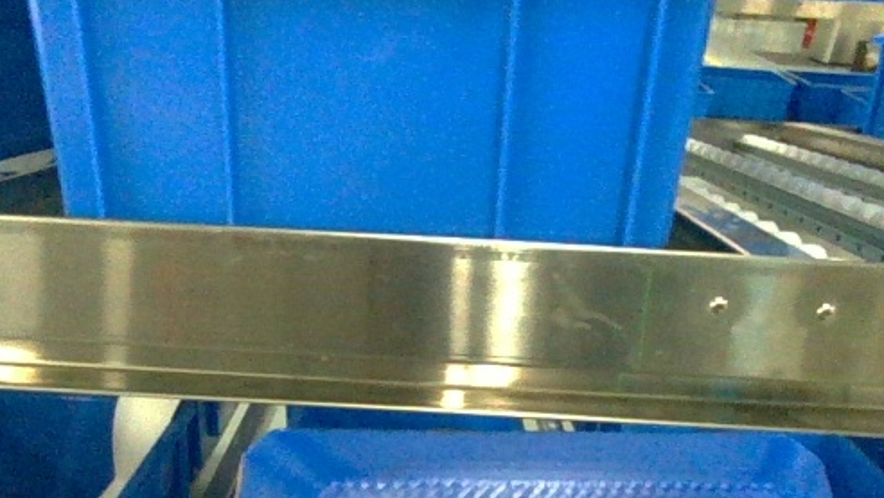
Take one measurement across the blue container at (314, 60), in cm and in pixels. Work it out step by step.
Real span ≈ 30.1 cm
Edge pixels: (40, 48), (695, 79)
Apparent span = sqrt((695 - 40)^2 + (79 - 48)^2) = 656 px
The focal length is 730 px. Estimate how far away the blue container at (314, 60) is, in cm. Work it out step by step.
Depth = focal length * real span / apparent span = 730 * 30.1 / 656 = 33.5 cm
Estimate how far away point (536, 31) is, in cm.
32.6
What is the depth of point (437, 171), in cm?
35.3
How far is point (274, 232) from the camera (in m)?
0.336
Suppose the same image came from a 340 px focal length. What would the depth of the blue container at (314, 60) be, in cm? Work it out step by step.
Depth = focal length * real span / apparent span = 340 * 30.1 / 656 = 15.6 cm
